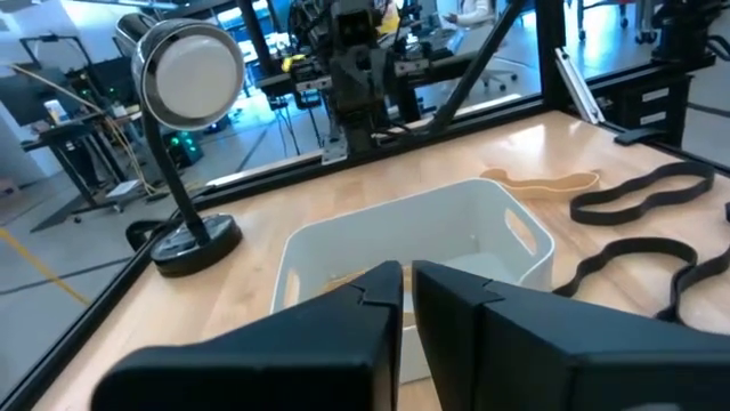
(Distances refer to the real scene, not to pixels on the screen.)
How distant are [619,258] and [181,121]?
0.47m

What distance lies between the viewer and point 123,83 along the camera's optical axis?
3.75m

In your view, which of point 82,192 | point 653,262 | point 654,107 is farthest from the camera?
point 82,192

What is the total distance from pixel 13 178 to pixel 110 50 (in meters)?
1.92

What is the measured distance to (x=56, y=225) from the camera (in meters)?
3.83

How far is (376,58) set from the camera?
1.484ft

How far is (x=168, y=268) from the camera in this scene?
501 millimetres

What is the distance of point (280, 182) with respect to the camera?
0.70 metres

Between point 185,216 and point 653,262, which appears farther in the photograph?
point 185,216

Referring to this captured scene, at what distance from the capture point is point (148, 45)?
0.39 m

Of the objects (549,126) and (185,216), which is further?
(549,126)

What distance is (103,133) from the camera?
366.4cm

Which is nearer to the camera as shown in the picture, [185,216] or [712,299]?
[712,299]

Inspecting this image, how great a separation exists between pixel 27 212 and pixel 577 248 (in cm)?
542.4

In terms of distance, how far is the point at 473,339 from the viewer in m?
0.07

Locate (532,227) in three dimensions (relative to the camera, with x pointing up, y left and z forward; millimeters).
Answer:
(-13, -118, 264)

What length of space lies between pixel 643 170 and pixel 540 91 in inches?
13.94

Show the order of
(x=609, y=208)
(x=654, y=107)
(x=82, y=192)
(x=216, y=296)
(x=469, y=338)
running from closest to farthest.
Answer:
1. (x=469, y=338)
2. (x=609, y=208)
3. (x=216, y=296)
4. (x=654, y=107)
5. (x=82, y=192)

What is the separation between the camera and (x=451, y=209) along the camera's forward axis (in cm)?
35.4

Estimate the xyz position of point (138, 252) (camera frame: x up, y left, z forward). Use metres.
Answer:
(-0.069, 0.363, 0.579)

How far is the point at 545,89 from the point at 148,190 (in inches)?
155.75

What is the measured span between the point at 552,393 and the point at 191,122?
0.47 m

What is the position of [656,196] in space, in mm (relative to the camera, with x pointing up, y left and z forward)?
(12, -282, 357)
